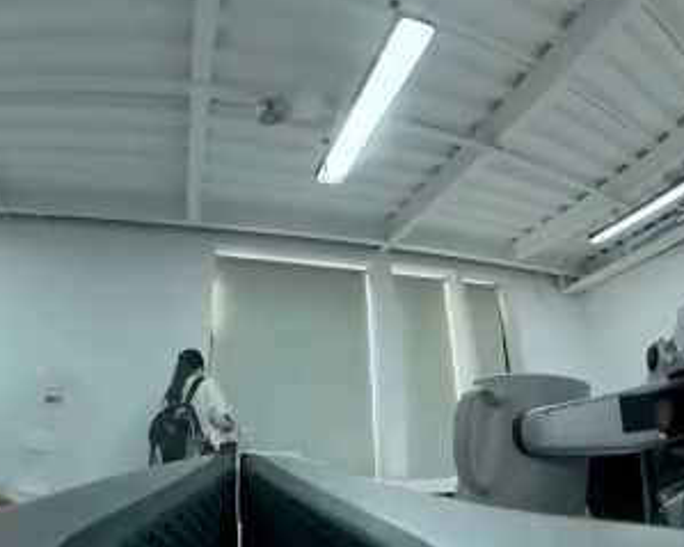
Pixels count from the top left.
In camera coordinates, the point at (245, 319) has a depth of 3.3m.
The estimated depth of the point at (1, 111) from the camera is 1.6m.
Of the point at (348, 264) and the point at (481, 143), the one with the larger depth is the point at (348, 264).
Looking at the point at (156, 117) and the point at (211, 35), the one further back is the point at (156, 117).
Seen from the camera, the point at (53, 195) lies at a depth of 2.5m.
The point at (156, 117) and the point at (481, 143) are 2.4m apart.
